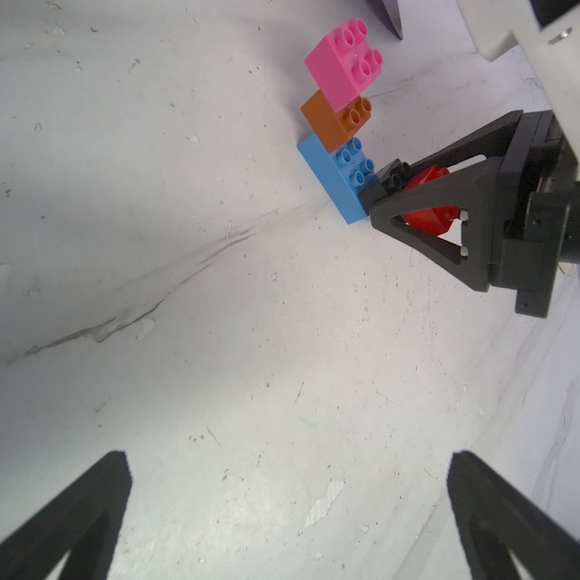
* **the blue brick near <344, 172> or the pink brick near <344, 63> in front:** pink brick
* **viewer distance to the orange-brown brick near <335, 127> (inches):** 8
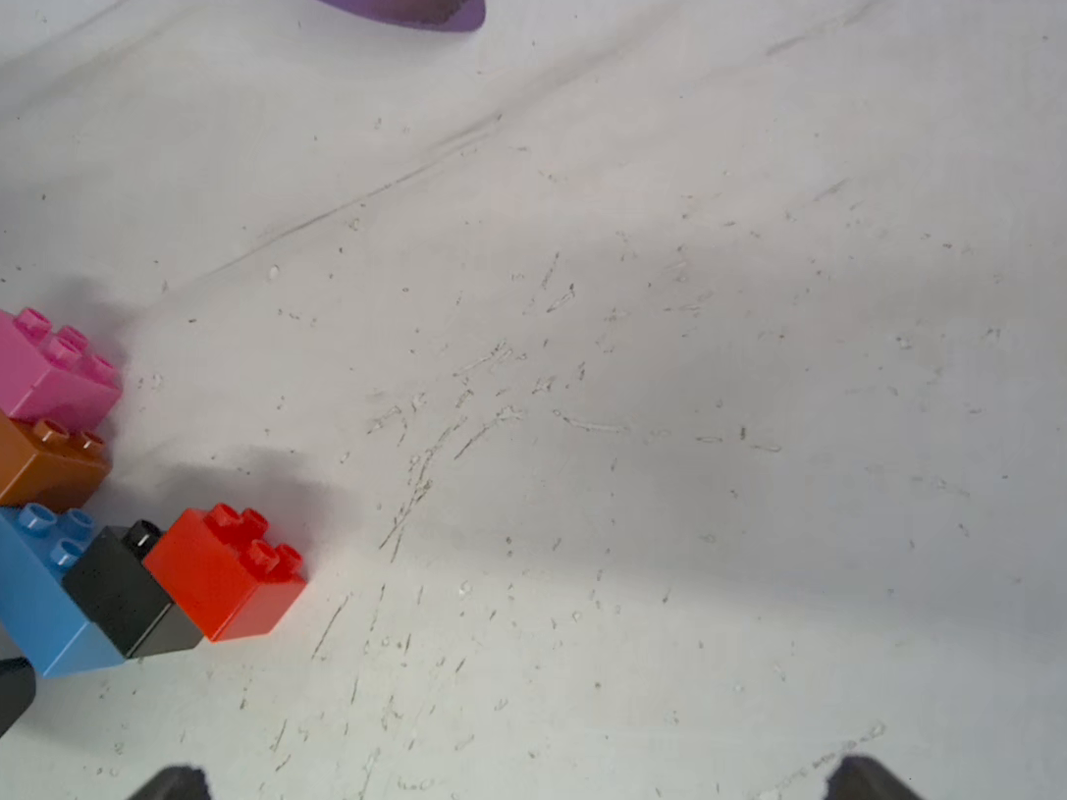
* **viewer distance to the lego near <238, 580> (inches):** 7
